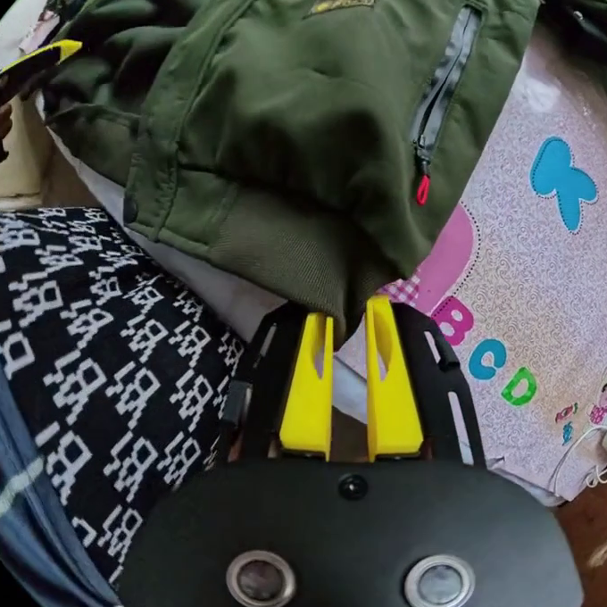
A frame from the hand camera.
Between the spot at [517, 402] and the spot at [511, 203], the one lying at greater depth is the spot at [517, 402].
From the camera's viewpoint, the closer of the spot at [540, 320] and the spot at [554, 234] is the spot at [554, 234].
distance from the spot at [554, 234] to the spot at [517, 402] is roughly 24.5 cm
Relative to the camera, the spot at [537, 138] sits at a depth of 17.2 cm.
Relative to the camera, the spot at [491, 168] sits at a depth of 20.6 cm.
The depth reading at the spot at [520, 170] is 19.5 cm.
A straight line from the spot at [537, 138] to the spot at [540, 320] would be 24.1 cm long.
